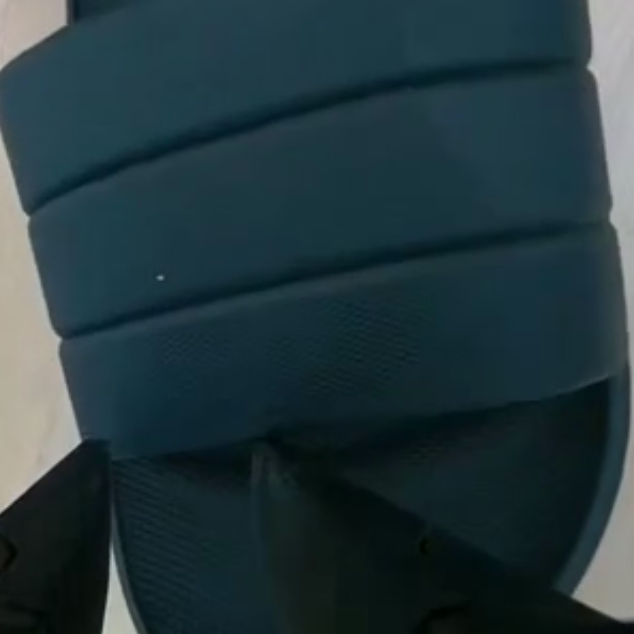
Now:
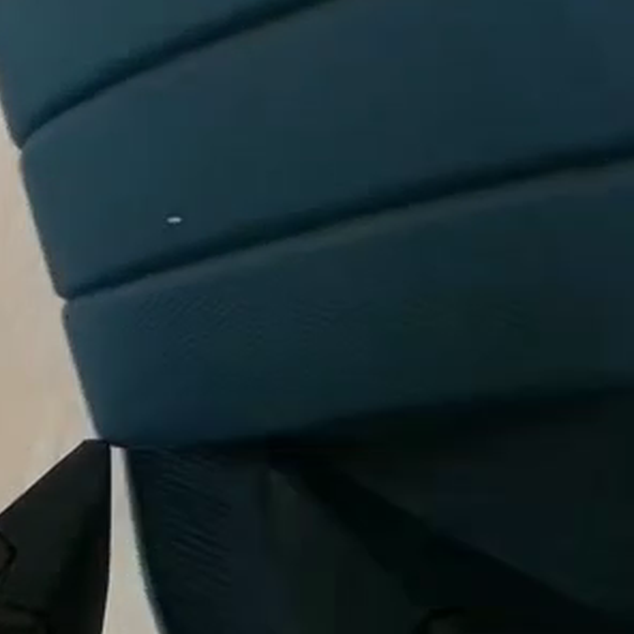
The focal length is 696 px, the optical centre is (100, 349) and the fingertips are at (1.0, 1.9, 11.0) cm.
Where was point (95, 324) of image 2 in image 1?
[88, 357]
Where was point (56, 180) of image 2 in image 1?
[61, 243]
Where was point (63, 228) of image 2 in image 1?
[63, 280]
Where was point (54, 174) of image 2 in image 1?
[60, 238]
